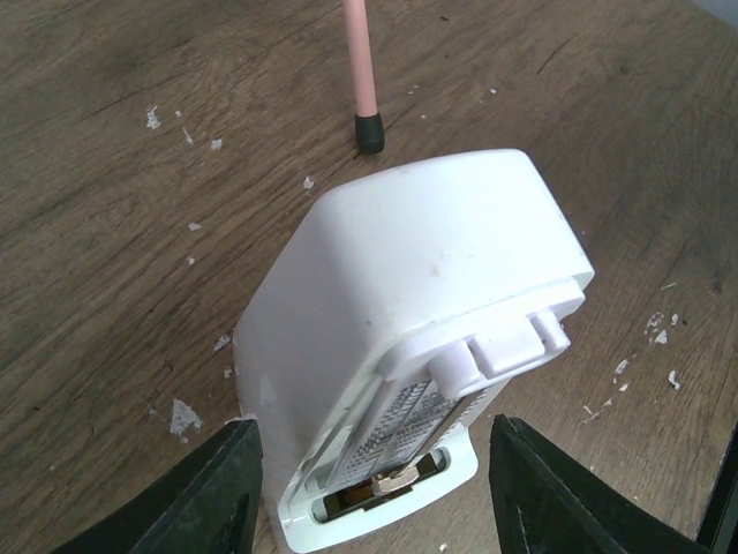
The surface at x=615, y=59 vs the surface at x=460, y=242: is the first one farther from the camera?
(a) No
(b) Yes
b

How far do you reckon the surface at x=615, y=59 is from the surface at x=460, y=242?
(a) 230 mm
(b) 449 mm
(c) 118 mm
b

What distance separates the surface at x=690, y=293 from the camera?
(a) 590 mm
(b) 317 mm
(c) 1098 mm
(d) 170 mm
b

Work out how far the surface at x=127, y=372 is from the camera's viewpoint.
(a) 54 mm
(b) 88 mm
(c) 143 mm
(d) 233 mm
d

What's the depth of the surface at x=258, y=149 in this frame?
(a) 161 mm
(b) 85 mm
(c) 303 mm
c

